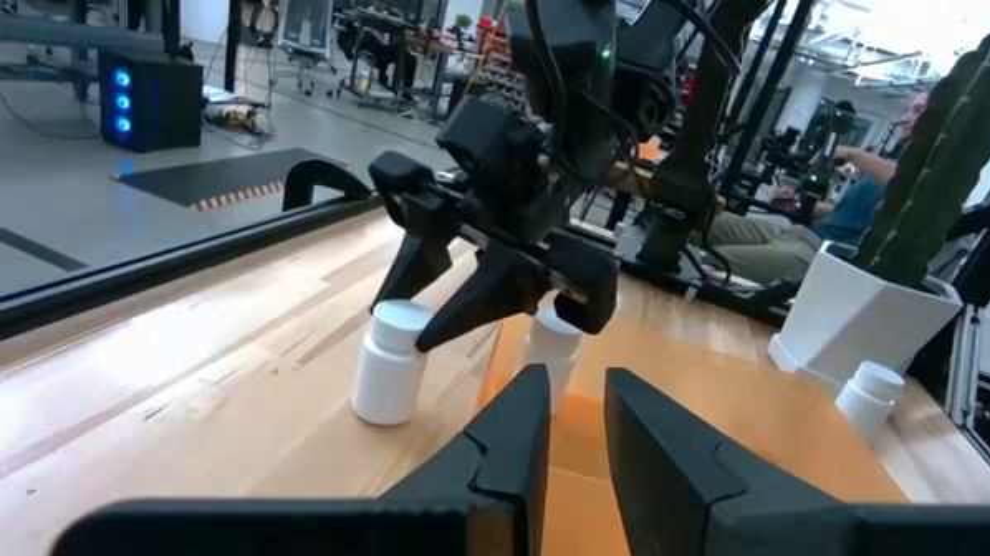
How far to go forward till I'm level with the bottle located at (391, 364)? Answer in mm. A rough figure will do. Leave out the unit. -> 187
Could you work out how far sideways the hand needs to shift to line up with the bottle located at (391, 364)? Answer in mm. A rough figure will do. Leave out the unit. Use signs: + is right. -> -94
